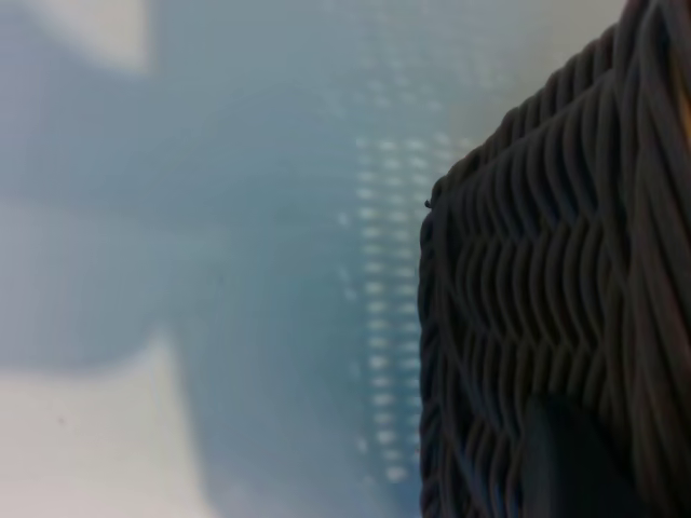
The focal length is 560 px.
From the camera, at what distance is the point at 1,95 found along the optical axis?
179mm

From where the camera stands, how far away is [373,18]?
244 mm

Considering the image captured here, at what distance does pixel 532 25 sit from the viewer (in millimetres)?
277

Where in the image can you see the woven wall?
[561,271]

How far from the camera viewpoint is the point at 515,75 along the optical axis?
0.272 meters

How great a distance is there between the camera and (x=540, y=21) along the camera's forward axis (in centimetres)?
27.9

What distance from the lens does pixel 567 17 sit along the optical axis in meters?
0.283
